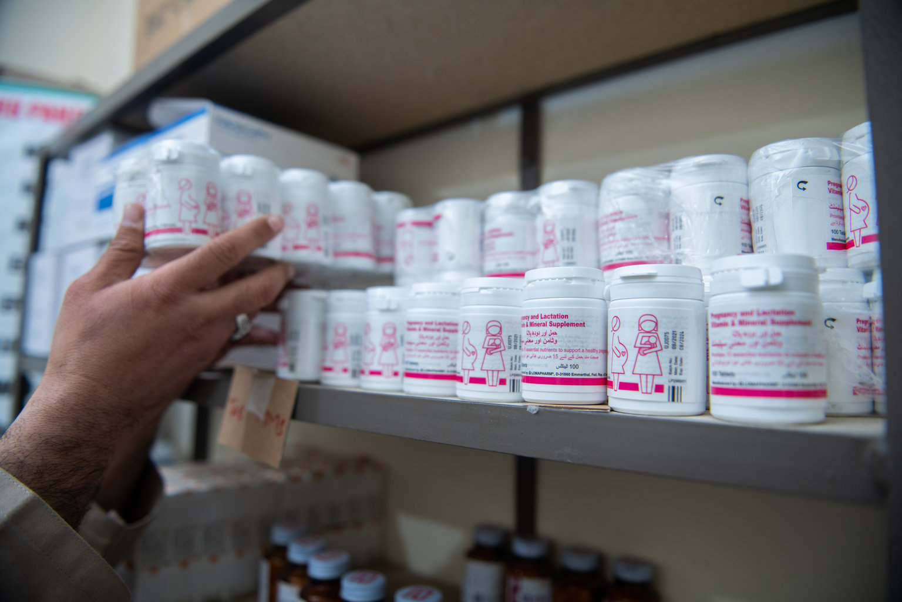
Determine whether the white plastic pill bottle near <767, 340> or the white bottle cap near <764, 273> is larger by longest dimension.
Answer:
the white plastic pill bottle
More than 7 centimetres wide: is that true of the brown paper tag near <258, 414>? Reply YES or NO.
Answer:
NO
How wide is the white plastic pill bottle near <767, 340>, so I know how far to open the claw, in cm? A rough figure will do. Don't use digits.
Answer:
six centimetres
Which object, the brown paper tag near <258, 414> or the white bottle cap near <764, 273>, has more distance to the camera?
Answer:
the brown paper tag
